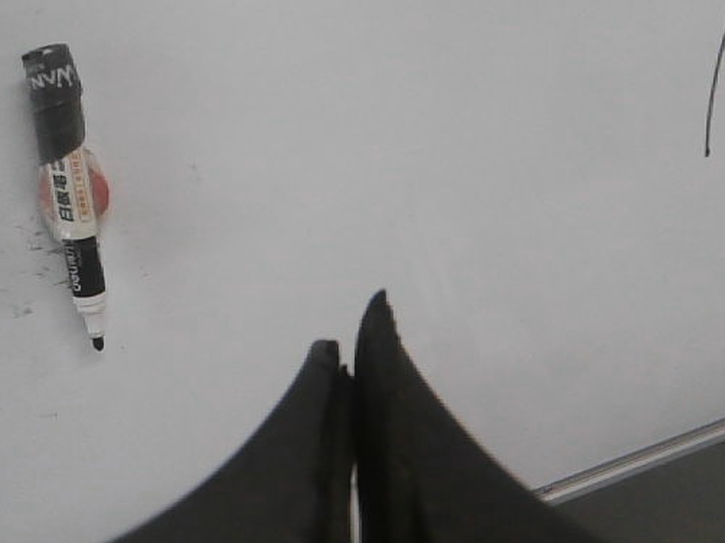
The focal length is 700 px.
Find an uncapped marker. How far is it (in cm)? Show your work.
Pixel: (68, 190)
Edge pixels: (49, 45), (88, 333)
Size in the image = sqrt((88 - 49)**2 + (333 - 45)**2) = 291 px
Real size ~ 12.9 cm
Distance from the camera = focal length * real size / size in the image = 700 * 12.9 / 291 = 31.0 cm
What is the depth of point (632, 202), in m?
0.414
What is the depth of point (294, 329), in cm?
37.9
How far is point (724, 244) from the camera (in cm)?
44.1
